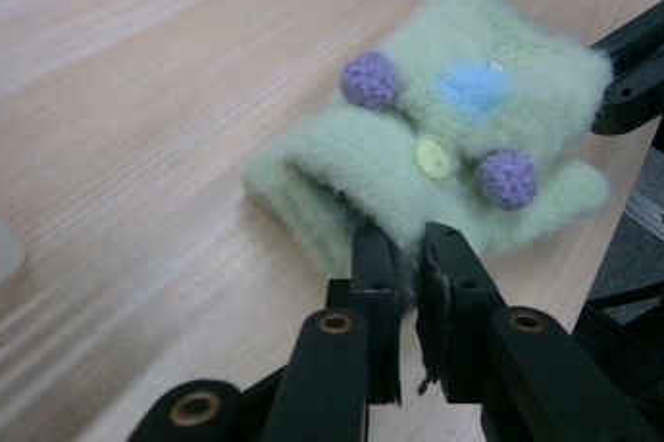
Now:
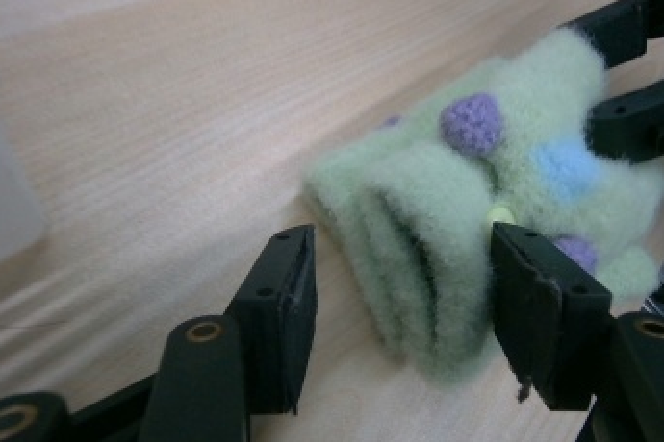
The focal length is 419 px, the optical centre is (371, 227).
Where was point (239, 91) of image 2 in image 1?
[182, 114]
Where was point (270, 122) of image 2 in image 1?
[213, 135]
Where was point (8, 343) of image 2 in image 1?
[8, 355]
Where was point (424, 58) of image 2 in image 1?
[355, 50]
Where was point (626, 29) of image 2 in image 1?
moved
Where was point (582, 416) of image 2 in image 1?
hidden
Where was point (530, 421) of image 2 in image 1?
hidden
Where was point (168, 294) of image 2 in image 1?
[140, 296]
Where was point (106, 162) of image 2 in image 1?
[72, 195]
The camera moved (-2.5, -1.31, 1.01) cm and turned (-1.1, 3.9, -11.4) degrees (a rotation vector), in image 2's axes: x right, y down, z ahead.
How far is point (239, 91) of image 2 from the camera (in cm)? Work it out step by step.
Same point in image 1: (182, 114)
Lens distortion: small
Without the rotation = (182, 114) rotated by (1.1, -3.9, 11.4) degrees = (174, 62)
Shift in x = 174 - 239 = -65 px
Pixels from centre = 174 - 371 = -197 px
Depth = (focal length × move right - pixels from centre × move ahead) / shift = (419 × (-2.5) - (-197) × 1.01) / (-65) = (-1047.5 - (-198.97)) / (-65) = -848.53 / (-65) = 13.1 cm
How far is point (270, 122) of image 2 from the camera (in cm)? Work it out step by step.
Same point in image 1: (213, 135)
Lens distortion: small
Without the rotation = (213, 135) rotated by (1.1, -3.9, 11.4) degrees = (202, 91)
Shift in x = 202 - 270 = -68 px
Pixels from centre = 202 - 371 = -169 px
Depth = (focal length × move right - pixels from centre × move ahead) / shift = (419 × (-2.5) - (-169) × 1.01) / (-68) = (-1047.5 - (-170.69)) / (-68) = -876.81 / (-68) = 12.9 cm
